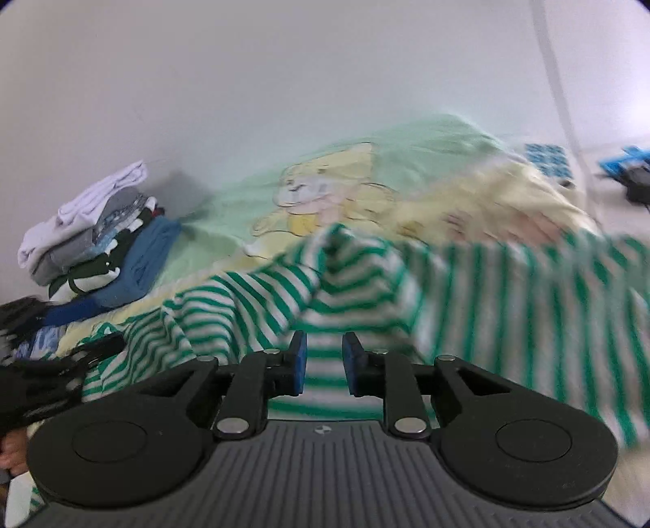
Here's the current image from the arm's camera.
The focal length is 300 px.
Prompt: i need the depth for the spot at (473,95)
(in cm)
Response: 39.9 cm

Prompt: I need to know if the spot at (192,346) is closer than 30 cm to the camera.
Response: Yes

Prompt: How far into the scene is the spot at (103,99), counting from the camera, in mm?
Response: 374 mm

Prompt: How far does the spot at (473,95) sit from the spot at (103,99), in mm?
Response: 646 mm

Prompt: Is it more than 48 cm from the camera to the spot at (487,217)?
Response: No

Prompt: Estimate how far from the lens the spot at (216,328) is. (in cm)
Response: 20.8 cm

